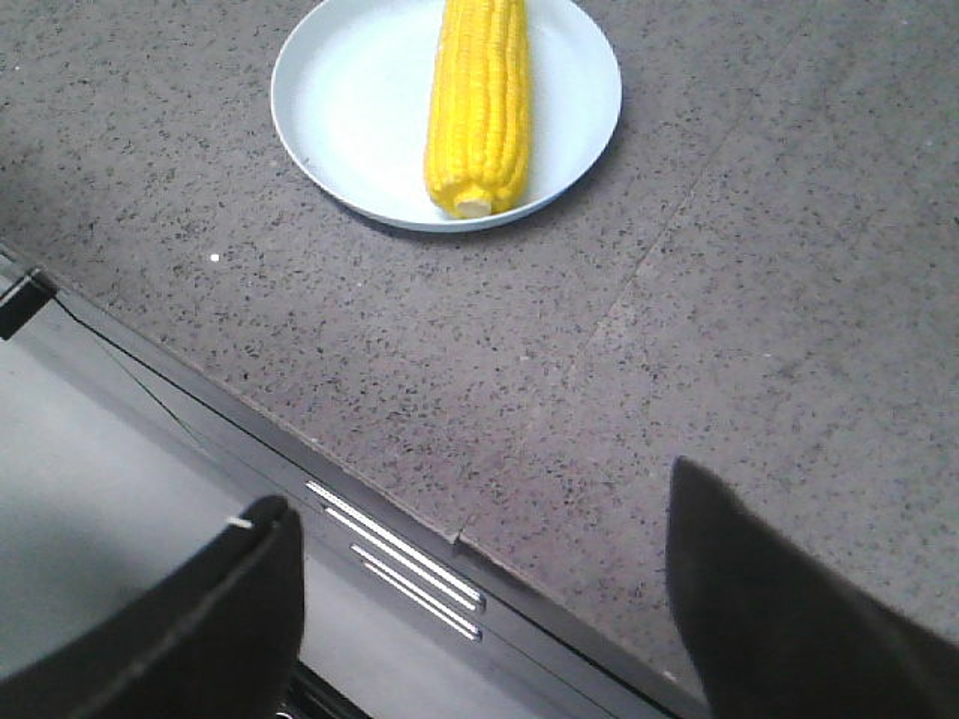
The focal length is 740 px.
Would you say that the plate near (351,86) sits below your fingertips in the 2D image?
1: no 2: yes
1: no
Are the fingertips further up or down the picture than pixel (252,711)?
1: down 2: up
2: up
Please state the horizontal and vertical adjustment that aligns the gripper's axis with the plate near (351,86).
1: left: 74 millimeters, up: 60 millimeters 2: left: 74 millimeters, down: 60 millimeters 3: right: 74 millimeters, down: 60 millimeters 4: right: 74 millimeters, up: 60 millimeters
1: left: 74 millimeters, up: 60 millimeters
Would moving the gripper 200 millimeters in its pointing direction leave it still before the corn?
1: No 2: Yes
2: Yes
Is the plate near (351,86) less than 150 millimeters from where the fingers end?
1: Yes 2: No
2: No
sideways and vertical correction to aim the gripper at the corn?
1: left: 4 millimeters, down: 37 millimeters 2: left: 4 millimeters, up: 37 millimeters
2: left: 4 millimeters, up: 37 millimeters
